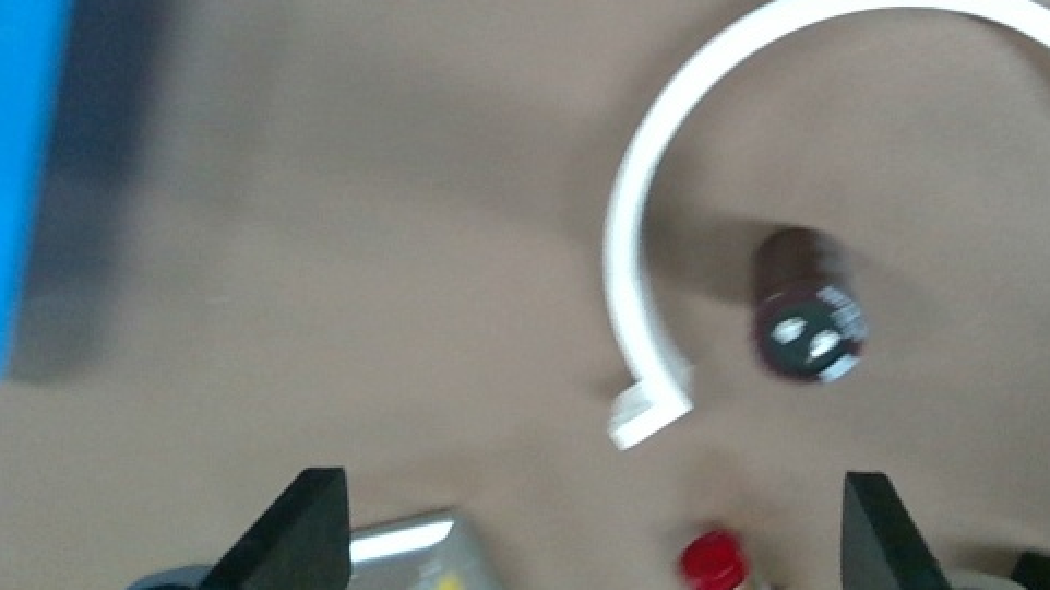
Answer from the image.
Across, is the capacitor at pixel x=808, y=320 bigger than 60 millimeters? no
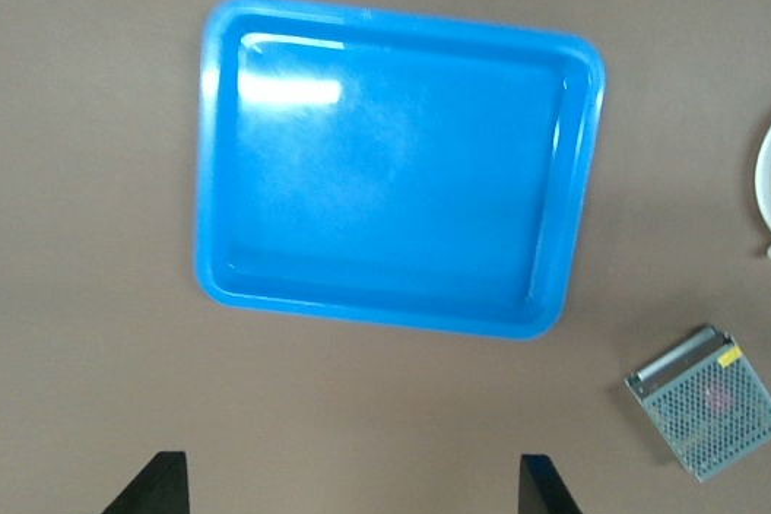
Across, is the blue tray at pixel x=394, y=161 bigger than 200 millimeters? yes
